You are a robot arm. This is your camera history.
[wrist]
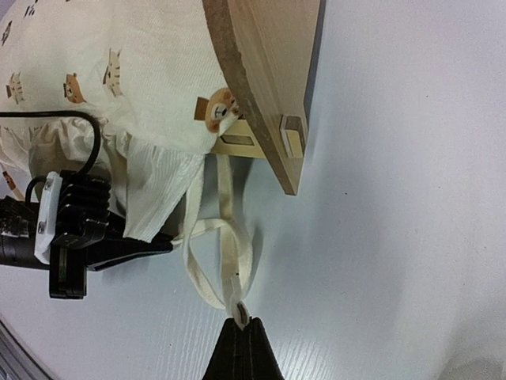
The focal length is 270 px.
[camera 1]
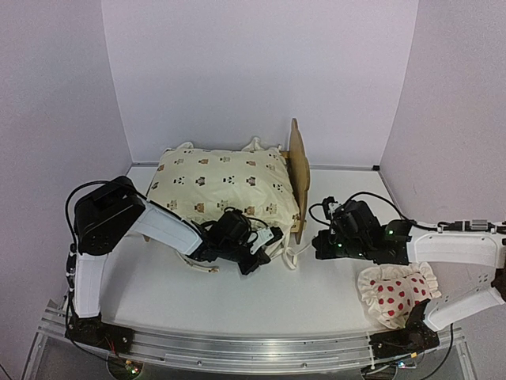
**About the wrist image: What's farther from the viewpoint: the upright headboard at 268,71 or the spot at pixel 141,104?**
The spot at pixel 141,104

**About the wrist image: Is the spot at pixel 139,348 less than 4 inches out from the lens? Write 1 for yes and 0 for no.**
0

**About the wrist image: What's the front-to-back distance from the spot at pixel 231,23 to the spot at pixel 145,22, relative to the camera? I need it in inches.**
1.6 inches

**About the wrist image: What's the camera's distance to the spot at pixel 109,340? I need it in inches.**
9.1 inches

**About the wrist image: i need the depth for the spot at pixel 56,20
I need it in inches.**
5.2 inches

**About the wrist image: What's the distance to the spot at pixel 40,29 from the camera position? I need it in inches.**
5.3 inches

